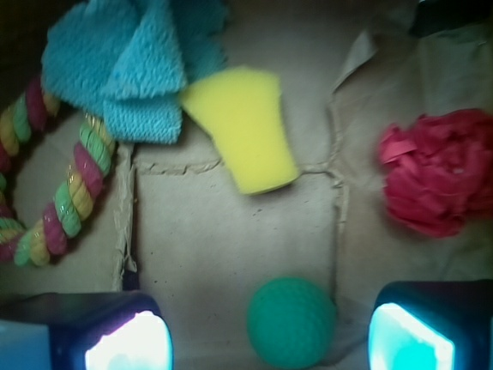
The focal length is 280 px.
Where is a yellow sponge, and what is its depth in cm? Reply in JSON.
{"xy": [244, 129], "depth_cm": 11.9}
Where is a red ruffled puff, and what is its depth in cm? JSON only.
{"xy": [450, 172], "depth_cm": 10.3}
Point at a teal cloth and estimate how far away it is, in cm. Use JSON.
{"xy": [129, 69], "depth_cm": 10.2}
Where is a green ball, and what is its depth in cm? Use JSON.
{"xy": [291, 323], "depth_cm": 11.5}
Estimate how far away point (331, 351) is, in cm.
14.6
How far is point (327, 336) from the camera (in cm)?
11.8
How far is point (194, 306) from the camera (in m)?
0.15
